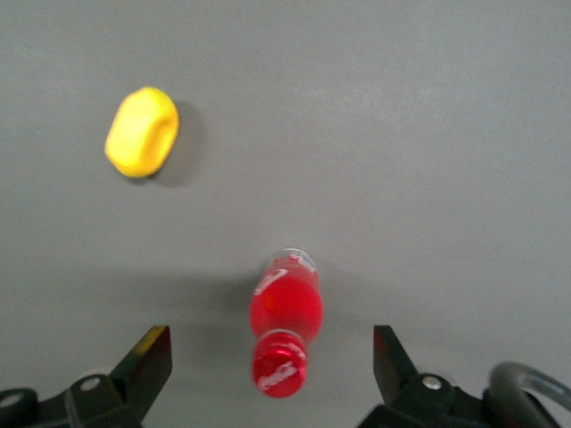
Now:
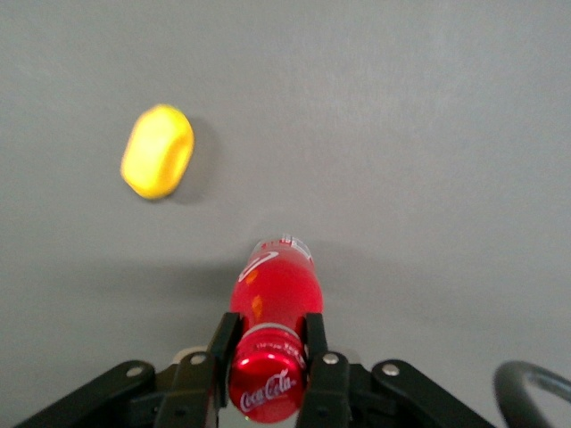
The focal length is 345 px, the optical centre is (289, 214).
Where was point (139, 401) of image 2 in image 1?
on the gripper
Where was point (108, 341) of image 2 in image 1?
[88, 321]
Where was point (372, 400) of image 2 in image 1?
on the gripper
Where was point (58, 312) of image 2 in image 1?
[39, 291]
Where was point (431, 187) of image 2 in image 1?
[413, 177]
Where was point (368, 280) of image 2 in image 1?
[348, 268]
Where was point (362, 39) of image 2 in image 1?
[347, 29]
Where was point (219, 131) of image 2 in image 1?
[205, 115]
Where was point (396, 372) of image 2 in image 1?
on the gripper
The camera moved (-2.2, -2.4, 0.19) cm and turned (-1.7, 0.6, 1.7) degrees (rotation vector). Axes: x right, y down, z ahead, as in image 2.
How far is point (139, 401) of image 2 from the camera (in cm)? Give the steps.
Same point in image 1: it moves with the camera, so can't triangulate
Depth ≈ 9.8 cm
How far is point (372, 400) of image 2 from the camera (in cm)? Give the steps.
Same point in image 1: it moves with the camera, so can't triangulate
Depth ≈ 9.6 cm
